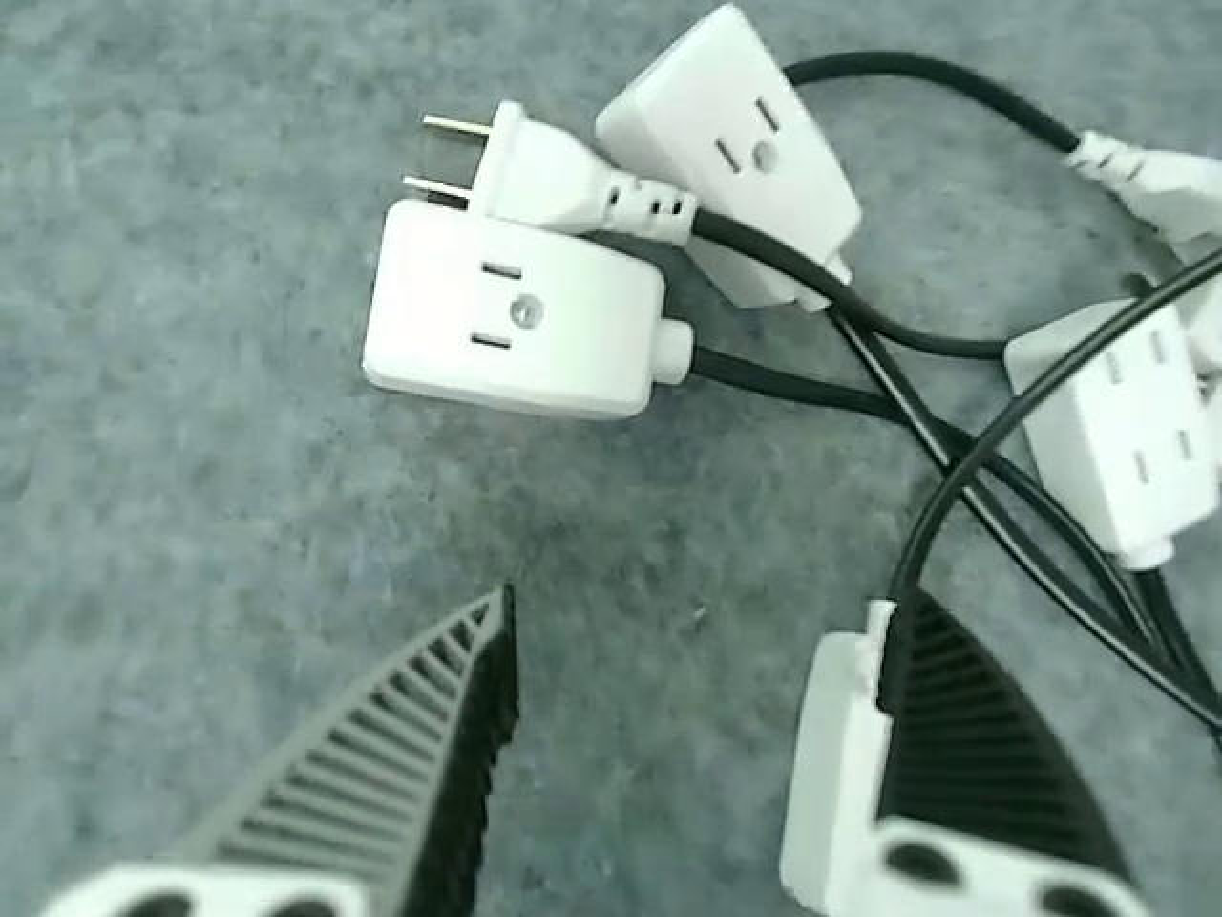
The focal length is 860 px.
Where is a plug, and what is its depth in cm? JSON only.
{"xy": [499, 314], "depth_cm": 14.5}
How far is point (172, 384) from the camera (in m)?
0.15
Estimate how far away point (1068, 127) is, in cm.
21.2
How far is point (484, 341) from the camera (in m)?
0.14
